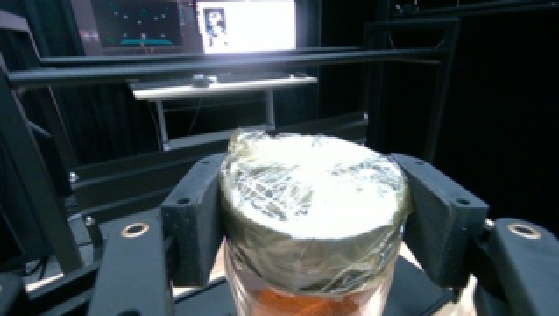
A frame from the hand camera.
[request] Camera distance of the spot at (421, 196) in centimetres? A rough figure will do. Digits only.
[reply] 8
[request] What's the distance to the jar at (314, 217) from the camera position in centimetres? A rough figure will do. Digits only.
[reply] 7
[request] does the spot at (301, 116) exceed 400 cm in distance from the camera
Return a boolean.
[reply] false
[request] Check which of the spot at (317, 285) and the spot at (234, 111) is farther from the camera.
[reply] spot at (234, 111)
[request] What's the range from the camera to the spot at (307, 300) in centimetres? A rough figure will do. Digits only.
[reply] 7
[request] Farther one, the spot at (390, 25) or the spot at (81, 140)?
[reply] spot at (81, 140)
